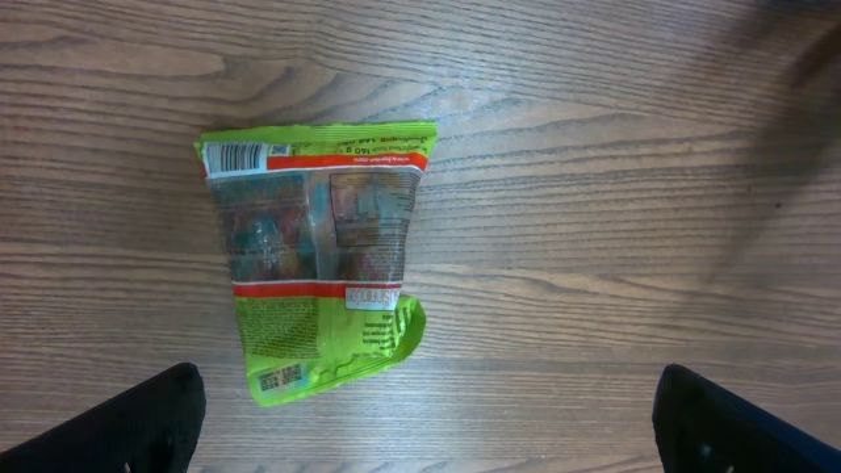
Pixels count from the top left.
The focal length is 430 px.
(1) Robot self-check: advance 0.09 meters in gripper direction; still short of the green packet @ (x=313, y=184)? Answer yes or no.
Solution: yes
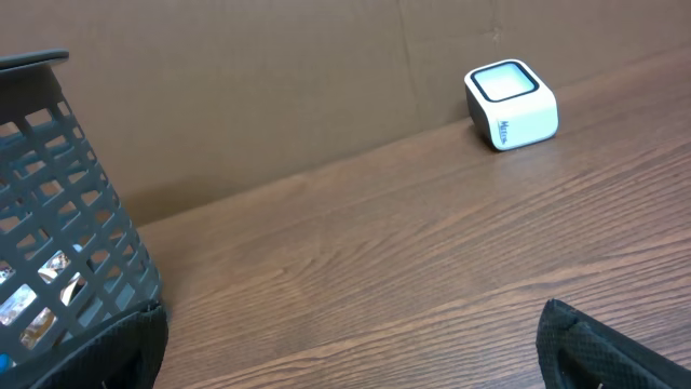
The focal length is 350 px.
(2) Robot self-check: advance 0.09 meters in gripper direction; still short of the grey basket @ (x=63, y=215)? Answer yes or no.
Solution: yes
